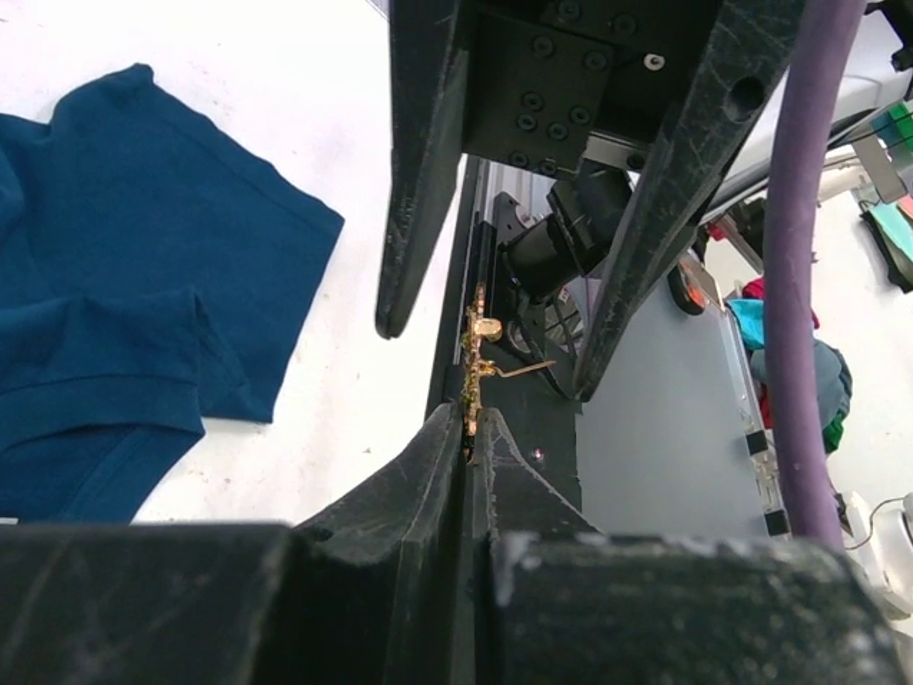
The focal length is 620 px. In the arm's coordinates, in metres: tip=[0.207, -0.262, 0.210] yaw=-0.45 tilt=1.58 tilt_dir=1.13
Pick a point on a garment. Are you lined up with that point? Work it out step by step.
Garment: at (60, 284)
Where the gripper would land if lowered straight down: (156, 597)
Offset right in the picture ≈ -0.088 m
Offset up in the picture ≈ 0.118 m
Picture right, in the arm's axes = (cos(yaw), sin(yaw)) = (cos(-0.45), sin(-0.45)) = (0.900, -0.435)
Picture up, in the arm's axes = (-sin(yaw), cos(yaw)) = (0.435, 0.900)
Move = offset right · picture right + offset up · picture up = -0.088 · (0.900, -0.435) + 0.118 · (0.435, 0.900) = (-0.028, 0.144) m
Goal = tip + move = (0.207, -0.262) + (-0.028, 0.144) = (0.179, -0.118) m
Length of the move = √((-0.028)² + 0.144²) = 0.147 m
Lined up (within 0.02 m)? 0.147 ≥ 0.02, so no
